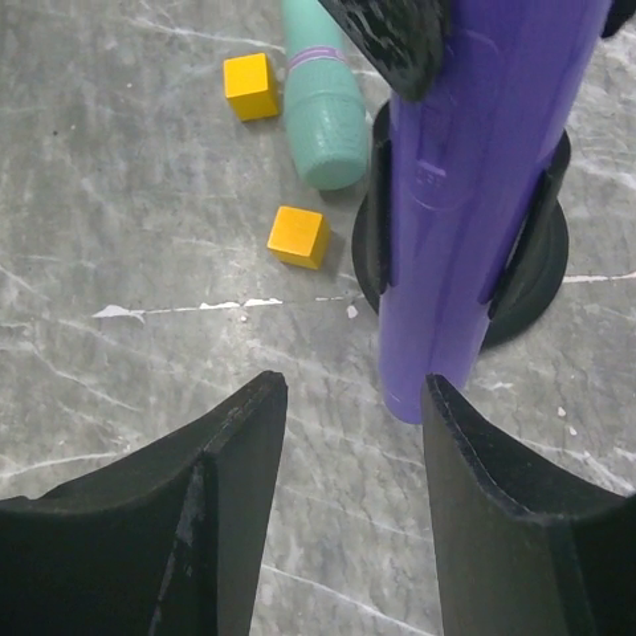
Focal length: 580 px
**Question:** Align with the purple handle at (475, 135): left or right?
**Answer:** right

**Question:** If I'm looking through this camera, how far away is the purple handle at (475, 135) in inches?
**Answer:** 3.9 inches

